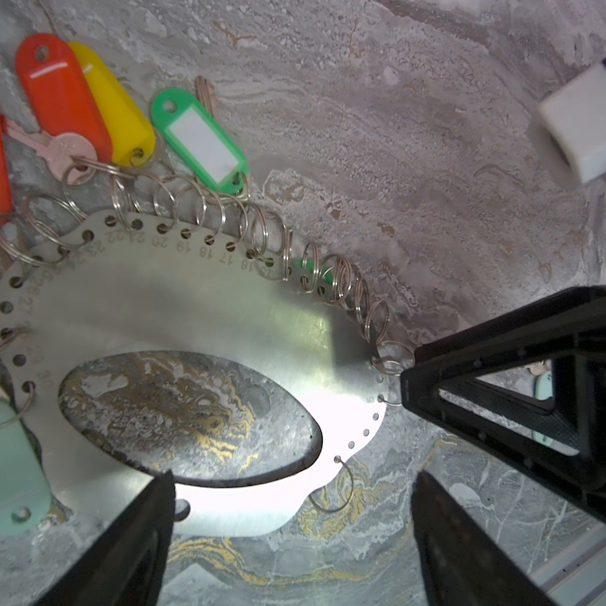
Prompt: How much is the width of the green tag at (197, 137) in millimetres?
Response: 22 millimeters

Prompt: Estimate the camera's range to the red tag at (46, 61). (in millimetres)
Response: 128 millimeters

